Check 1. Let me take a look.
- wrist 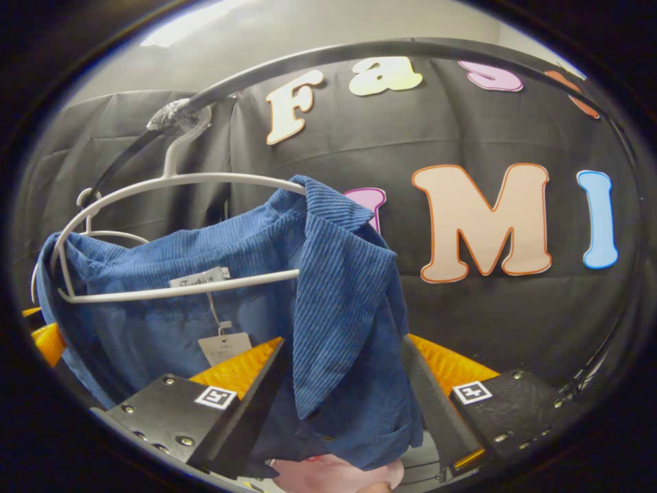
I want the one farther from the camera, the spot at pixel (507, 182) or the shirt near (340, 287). the spot at pixel (507, 182)
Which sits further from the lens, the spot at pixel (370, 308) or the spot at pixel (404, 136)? the spot at pixel (404, 136)
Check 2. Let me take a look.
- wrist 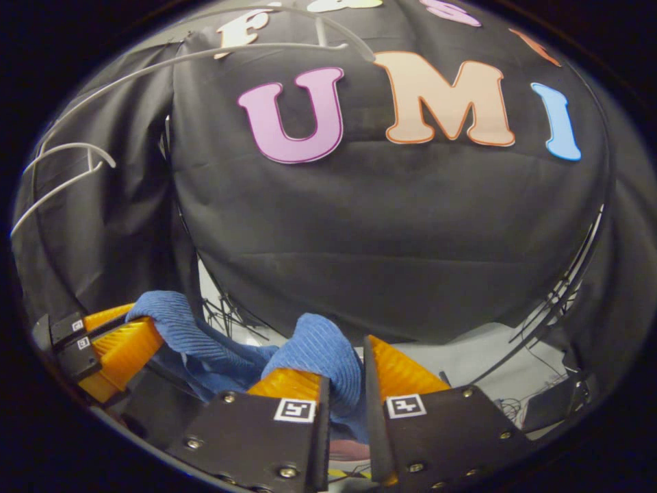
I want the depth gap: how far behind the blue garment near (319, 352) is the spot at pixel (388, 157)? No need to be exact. approximately 362 mm
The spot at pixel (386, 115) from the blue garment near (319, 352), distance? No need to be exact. approximately 530 mm
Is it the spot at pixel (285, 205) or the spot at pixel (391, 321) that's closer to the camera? the spot at pixel (285, 205)
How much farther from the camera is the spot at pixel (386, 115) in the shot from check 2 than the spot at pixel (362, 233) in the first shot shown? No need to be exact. 226 mm
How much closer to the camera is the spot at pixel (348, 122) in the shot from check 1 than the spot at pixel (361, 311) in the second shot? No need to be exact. 237 mm
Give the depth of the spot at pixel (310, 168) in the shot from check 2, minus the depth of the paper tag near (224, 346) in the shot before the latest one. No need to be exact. 372 mm
